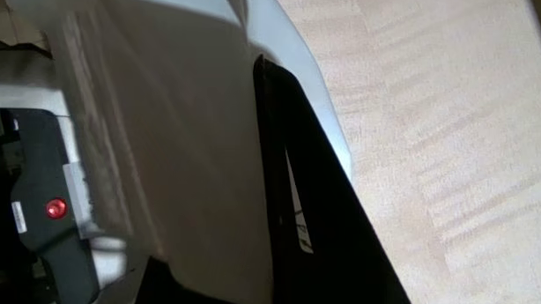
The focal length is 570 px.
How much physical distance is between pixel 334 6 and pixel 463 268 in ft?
0.44

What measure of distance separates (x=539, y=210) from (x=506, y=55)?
2.91 inches

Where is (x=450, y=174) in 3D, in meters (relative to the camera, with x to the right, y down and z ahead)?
(0.082, 0.010, 0.277)

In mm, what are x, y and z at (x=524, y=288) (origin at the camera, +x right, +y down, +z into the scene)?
(115, 61, 283)

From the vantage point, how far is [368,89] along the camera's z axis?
0.27 m

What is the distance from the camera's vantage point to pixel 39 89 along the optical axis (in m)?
0.73

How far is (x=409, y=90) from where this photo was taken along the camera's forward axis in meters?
0.27

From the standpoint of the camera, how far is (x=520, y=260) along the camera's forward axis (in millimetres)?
283

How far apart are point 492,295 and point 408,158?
0.07m

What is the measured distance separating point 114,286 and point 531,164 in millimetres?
592

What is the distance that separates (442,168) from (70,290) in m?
0.61

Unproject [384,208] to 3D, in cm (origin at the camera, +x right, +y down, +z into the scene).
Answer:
(5.1, 2.5, 27.2)

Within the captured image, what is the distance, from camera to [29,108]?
731mm

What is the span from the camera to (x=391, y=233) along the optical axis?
0.27 metres

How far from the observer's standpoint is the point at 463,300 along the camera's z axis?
10.96 inches

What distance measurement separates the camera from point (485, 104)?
27.9 centimetres

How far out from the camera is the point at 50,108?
0.72m

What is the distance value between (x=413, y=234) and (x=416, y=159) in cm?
3.4
